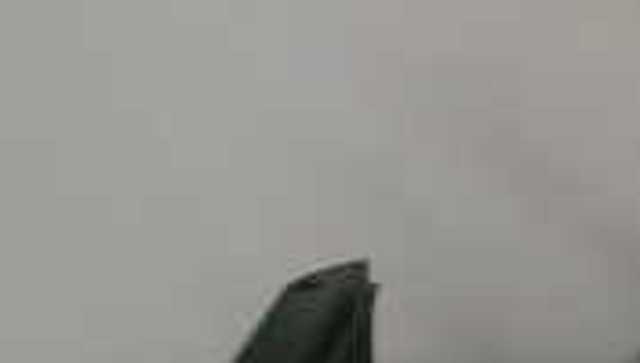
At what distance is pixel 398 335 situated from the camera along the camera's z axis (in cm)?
15.8

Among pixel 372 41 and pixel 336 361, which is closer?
pixel 336 361

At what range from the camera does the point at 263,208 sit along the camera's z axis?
184mm

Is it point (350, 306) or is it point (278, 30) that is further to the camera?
point (278, 30)

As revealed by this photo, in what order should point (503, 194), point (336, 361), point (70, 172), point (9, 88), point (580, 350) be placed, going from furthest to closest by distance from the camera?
1. point (9, 88)
2. point (70, 172)
3. point (503, 194)
4. point (580, 350)
5. point (336, 361)

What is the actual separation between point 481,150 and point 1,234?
109 mm

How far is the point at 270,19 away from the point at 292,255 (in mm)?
74

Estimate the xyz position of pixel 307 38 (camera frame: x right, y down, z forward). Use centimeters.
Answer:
(-0.2, -3.6, 21.4)

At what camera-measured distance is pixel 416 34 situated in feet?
0.68

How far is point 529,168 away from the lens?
0.18 m

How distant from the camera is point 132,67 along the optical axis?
218 millimetres

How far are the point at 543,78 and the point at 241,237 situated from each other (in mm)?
82

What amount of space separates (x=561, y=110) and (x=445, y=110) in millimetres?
28

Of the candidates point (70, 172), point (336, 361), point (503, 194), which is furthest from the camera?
point (70, 172)

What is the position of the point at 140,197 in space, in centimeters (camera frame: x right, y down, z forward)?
(-4.0, 0.4, 19.2)

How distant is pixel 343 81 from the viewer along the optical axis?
202 mm

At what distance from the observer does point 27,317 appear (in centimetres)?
17.8

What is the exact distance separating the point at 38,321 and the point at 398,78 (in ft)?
0.32

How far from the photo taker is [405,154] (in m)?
0.19

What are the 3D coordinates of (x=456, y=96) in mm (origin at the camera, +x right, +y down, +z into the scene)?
(33, -21, 193)

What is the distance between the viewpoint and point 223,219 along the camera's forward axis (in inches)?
7.24

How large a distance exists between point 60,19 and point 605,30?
0.472ft

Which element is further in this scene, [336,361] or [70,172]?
[70,172]
